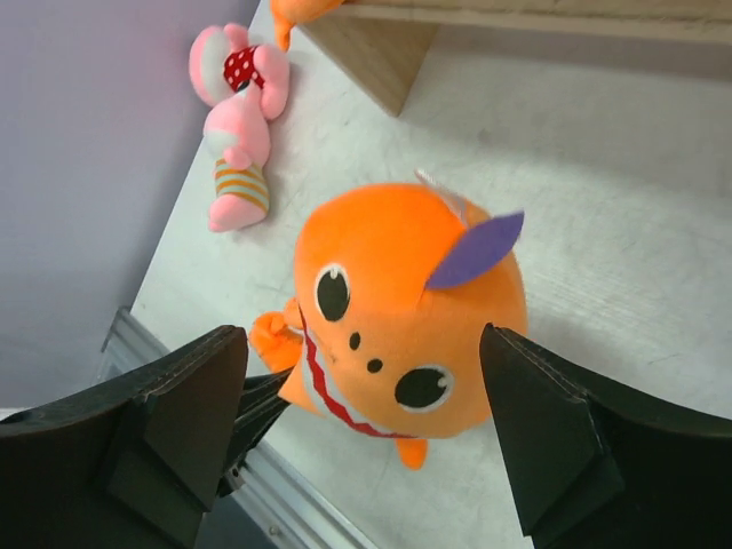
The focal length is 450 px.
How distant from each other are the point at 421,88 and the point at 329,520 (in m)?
0.513

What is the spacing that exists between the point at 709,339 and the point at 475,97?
324 mm

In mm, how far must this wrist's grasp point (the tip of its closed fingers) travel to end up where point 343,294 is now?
28

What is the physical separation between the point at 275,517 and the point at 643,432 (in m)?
0.570

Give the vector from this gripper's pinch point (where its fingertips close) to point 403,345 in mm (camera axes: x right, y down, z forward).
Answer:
(17, 8, 15)

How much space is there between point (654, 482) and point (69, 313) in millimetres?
841

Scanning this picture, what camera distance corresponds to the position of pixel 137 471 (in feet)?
0.264

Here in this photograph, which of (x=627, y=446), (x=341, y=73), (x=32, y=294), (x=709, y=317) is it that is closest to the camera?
(x=627, y=446)

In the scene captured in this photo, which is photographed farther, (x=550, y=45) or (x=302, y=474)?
(x=302, y=474)

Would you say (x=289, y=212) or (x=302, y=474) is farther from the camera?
(x=289, y=212)

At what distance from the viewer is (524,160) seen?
17.99 inches

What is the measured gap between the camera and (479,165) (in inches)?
19.00

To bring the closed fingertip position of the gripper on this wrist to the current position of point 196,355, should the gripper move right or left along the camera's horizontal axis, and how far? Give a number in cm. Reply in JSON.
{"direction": "left", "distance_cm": 3.9}

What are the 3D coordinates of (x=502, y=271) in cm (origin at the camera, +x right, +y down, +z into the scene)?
(5.4, -0.1, 17.6)

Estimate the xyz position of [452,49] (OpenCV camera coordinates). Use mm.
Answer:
(105, -263, 526)

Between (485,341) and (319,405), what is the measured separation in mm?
101

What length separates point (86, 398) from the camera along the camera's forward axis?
84 millimetres

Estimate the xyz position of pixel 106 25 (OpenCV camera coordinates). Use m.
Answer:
(-0.354, -0.341, 0.614)

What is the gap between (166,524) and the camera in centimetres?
9.2

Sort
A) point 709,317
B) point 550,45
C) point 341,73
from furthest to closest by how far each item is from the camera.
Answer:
point 341,73, point 550,45, point 709,317

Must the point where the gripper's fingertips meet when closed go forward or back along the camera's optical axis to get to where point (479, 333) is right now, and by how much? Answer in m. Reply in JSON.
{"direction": "forward", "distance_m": 0.020}

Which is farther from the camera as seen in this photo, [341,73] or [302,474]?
[341,73]

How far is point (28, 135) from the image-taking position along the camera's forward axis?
1.944 feet

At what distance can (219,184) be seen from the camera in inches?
23.30

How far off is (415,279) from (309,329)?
0.194 ft

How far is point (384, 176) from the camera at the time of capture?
1.790 feet

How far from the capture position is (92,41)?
0.609 m
